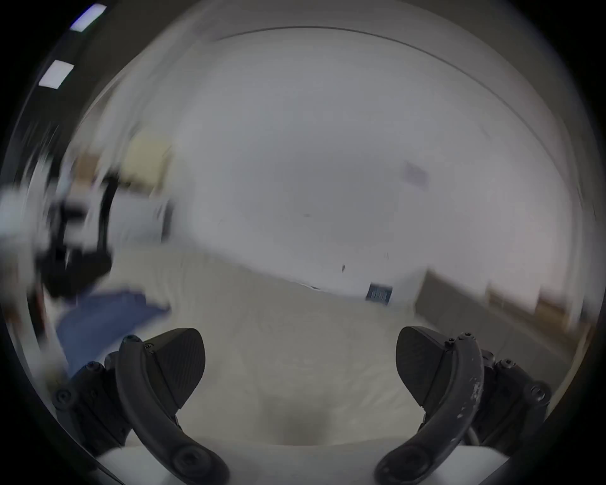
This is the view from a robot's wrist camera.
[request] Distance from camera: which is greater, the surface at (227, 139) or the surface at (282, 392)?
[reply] The surface at (227, 139)
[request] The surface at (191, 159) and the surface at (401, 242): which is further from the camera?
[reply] The surface at (191, 159)
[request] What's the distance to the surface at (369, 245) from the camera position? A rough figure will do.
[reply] About 1.16 meters
